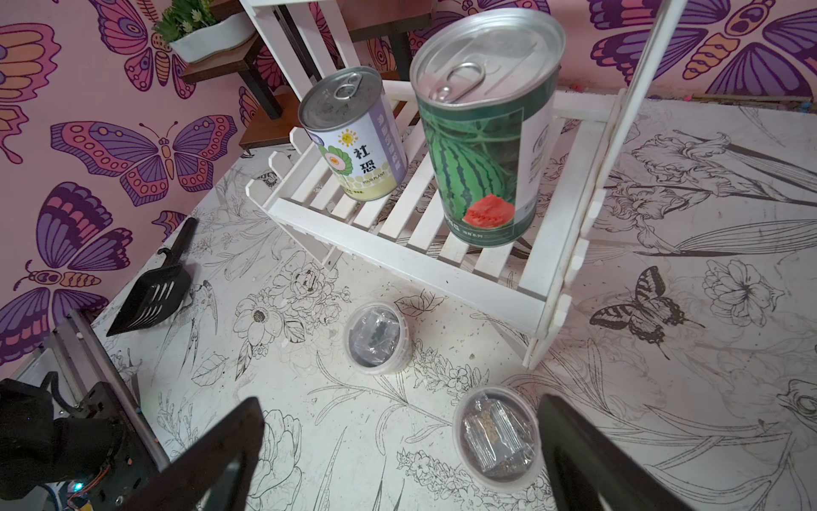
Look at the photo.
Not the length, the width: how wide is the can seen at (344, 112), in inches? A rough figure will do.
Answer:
3 inches
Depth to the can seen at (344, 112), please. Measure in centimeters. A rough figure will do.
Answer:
23 centimeters
